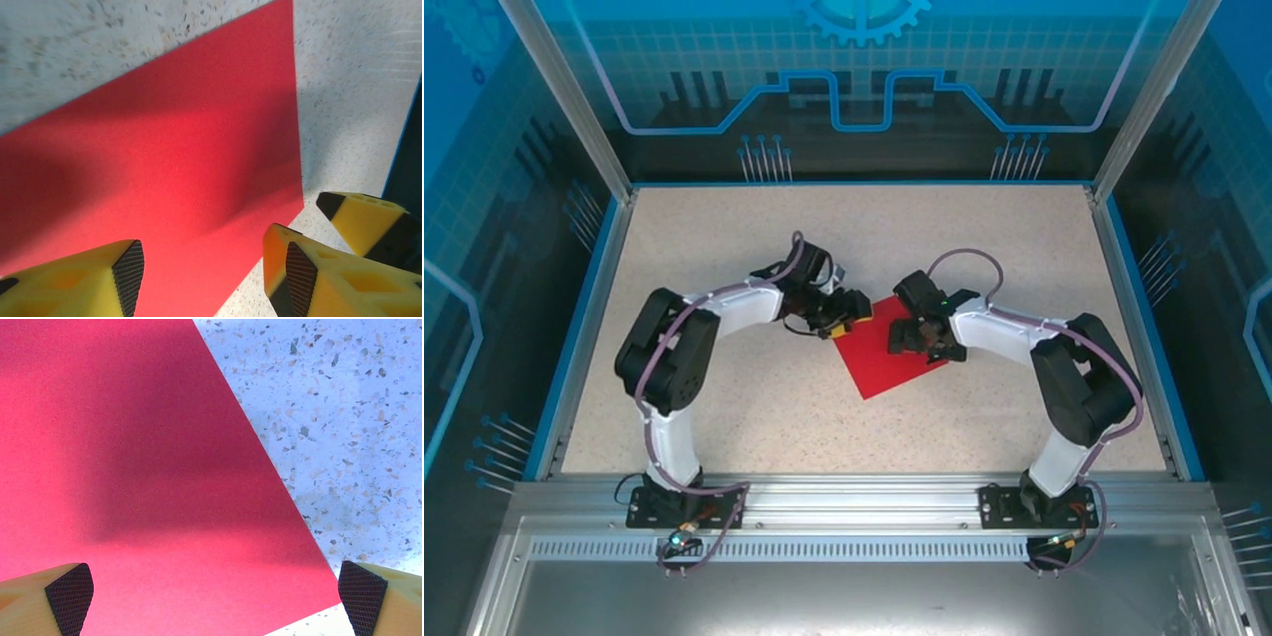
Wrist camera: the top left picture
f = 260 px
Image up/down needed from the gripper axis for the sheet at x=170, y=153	up
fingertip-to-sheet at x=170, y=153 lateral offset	left: 2.2 cm
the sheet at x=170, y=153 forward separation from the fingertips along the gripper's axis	4.7 cm
